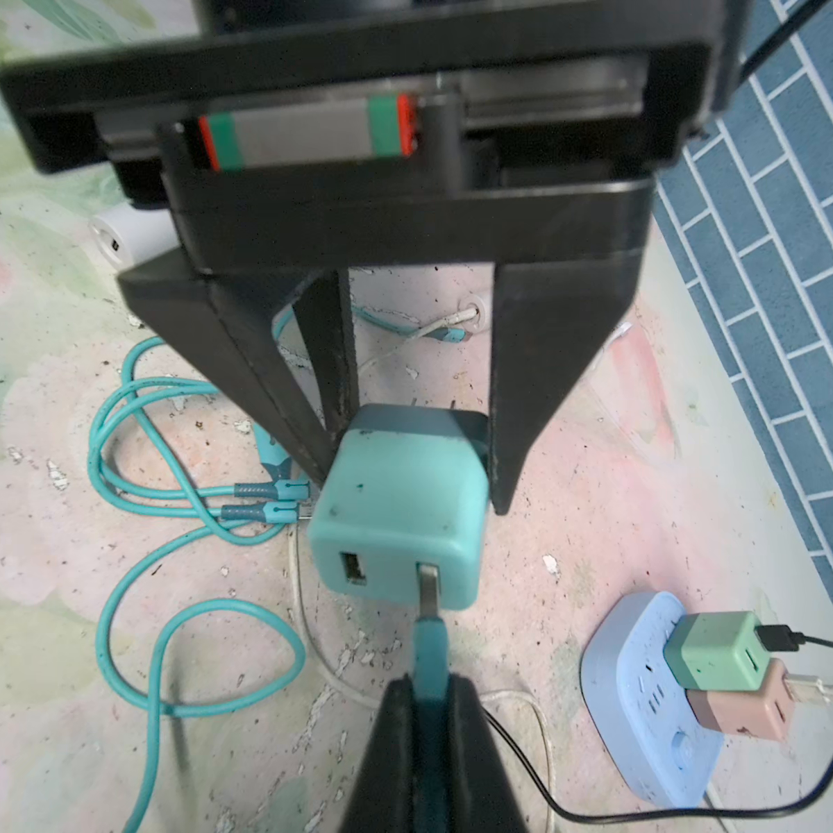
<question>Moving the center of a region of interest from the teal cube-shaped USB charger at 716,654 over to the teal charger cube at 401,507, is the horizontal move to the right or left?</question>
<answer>Left.</answer>
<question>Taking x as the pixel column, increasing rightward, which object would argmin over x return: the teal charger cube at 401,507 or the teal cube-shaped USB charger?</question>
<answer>The teal charger cube.</answer>
